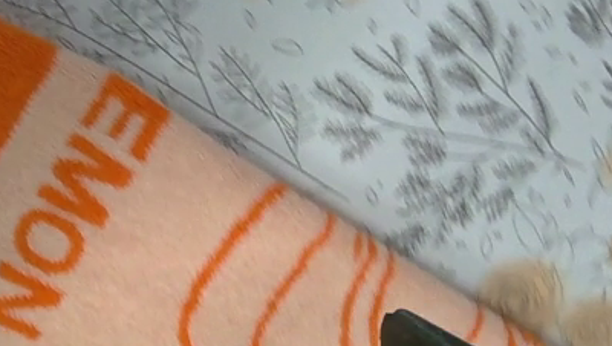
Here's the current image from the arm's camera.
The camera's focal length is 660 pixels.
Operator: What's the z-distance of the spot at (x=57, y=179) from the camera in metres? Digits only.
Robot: 0.237
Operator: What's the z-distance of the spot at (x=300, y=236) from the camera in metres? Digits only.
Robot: 0.260
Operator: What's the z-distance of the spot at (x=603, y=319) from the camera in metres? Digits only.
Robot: 0.315
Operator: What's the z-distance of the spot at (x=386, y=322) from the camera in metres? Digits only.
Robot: 0.172
